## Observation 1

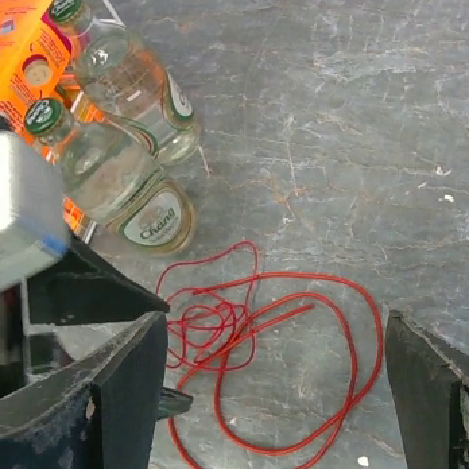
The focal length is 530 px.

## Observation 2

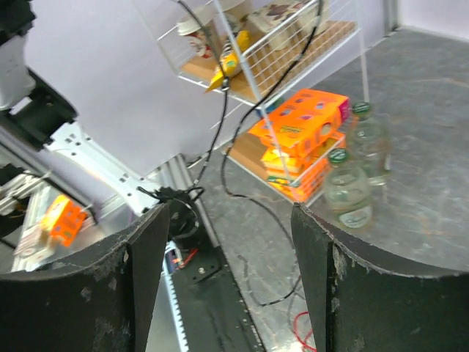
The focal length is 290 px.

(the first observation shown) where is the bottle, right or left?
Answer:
left
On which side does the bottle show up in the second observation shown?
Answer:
right
